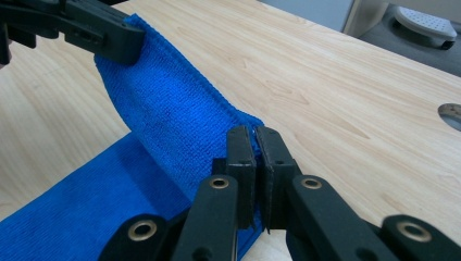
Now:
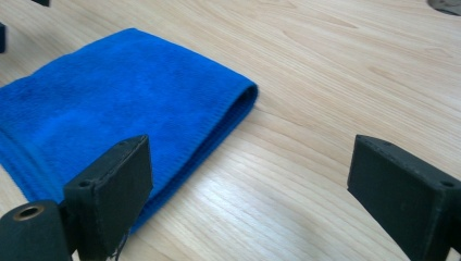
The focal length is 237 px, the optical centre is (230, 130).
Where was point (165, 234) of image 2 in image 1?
out of view
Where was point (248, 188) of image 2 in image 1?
out of view
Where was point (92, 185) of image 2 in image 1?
on the gripper
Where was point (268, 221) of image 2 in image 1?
out of view
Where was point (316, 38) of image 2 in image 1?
[328, 148]
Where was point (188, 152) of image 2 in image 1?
out of view
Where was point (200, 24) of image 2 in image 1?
hidden
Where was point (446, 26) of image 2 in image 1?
[457, 147]
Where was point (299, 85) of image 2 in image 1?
hidden
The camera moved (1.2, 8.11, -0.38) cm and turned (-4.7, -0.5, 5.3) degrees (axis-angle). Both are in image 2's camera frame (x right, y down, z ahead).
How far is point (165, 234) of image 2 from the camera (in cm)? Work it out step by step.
Match in image 1: out of view, so can't triangulate
Depth ≈ 13.4 cm
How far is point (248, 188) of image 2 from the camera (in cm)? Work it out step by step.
Match in image 1: out of view, so can't triangulate
Depth ≈ 14.7 cm
